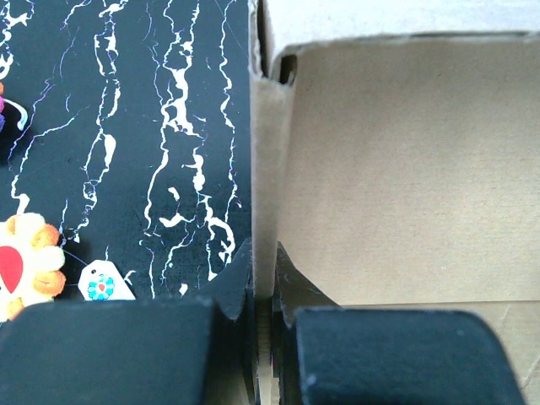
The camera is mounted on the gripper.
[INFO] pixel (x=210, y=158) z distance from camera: 0.245 meters
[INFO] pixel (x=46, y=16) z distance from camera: 0.287 meters
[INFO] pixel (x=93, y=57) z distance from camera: 0.273 meters
